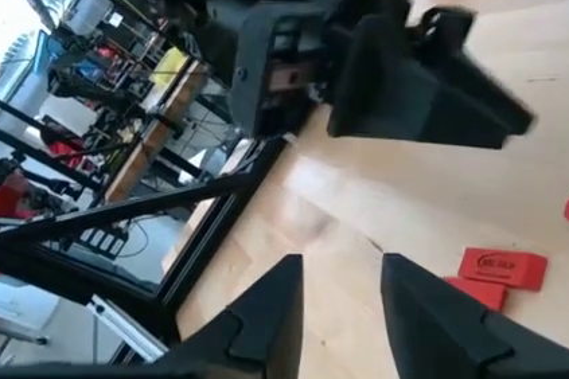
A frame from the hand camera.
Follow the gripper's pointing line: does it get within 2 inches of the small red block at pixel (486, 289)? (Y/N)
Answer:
N.
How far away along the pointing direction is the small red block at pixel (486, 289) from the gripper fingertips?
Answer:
4.9 inches.
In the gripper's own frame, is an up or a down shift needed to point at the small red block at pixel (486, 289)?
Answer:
Down.
